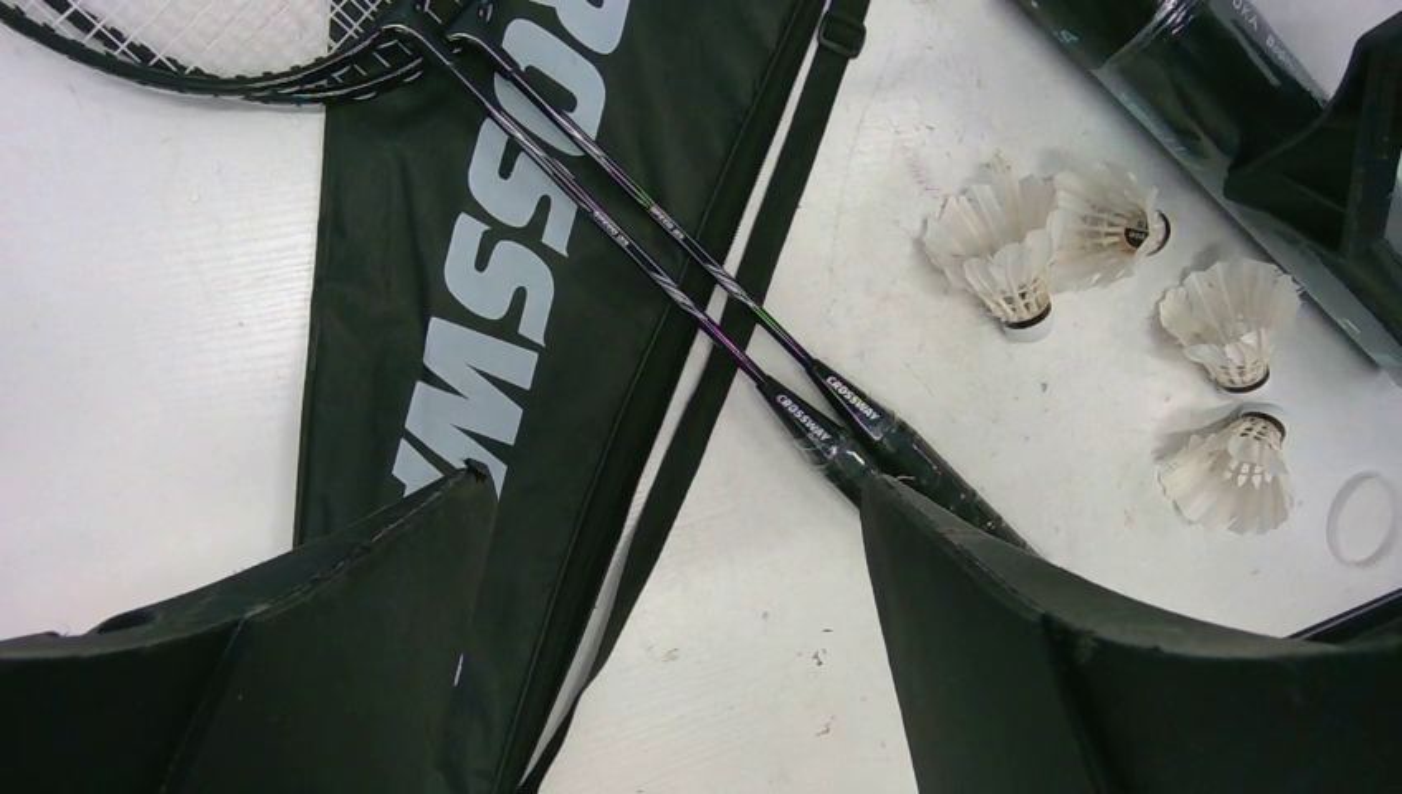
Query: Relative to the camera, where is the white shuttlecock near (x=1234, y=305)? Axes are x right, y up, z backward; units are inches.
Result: 12.5, 2.3, -16.4
